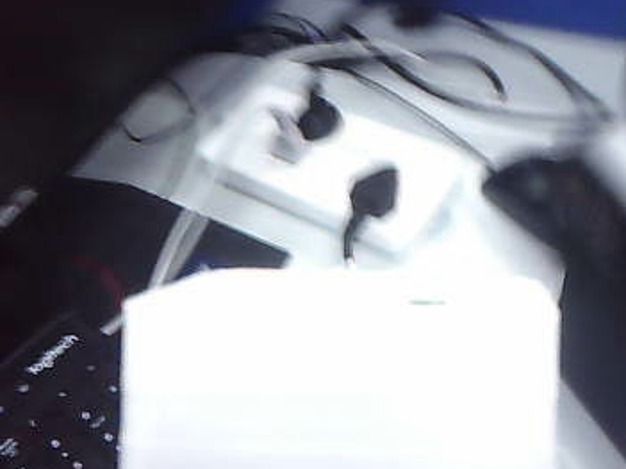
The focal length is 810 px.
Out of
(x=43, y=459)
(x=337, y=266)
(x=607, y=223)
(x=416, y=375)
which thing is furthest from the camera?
(x=337, y=266)

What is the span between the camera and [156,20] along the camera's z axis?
0.488 m

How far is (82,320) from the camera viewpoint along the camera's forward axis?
0.516 meters

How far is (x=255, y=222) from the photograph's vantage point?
0.583m

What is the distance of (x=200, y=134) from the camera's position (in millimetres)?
659

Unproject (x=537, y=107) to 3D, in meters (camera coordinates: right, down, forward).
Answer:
(0.202, -0.114, 0.707)

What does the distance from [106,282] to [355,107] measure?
235 millimetres

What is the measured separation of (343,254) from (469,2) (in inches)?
15.30

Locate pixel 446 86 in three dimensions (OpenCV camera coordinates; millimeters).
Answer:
(124, -139, 743)

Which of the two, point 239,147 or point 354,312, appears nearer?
point 354,312

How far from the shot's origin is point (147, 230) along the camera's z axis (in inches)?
22.99

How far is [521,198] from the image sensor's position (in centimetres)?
55.0

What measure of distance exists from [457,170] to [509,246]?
0.219 ft

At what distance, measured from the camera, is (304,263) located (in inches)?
21.73

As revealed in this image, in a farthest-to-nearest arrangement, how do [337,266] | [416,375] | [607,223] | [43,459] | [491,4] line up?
[491,4] → [337,266] → [43,459] → [607,223] → [416,375]

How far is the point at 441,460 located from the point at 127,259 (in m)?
0.496

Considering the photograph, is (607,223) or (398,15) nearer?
(607,223)

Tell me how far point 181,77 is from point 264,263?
24.4 centimetres

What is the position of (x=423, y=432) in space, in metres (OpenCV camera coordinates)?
(0.012, 0.022, 0.092)

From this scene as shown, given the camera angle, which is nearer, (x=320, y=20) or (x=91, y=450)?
(x=91, y=450)

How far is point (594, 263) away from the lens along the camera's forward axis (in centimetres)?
28.1

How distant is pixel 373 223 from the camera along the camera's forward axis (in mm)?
545

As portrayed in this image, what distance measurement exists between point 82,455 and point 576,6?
0.592 metres
